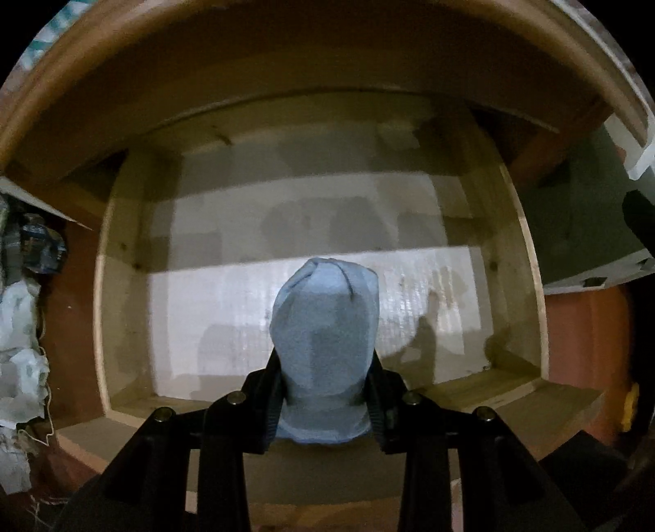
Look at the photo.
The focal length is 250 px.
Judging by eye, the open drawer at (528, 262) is 13.8 centimetres from the camera.
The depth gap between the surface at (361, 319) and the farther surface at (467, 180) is 10.9 centimetres.
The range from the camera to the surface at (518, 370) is 14.7 centimetres.
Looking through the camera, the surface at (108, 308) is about 16.8 centimetres away.
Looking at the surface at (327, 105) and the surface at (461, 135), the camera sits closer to the surface at (461, 135).
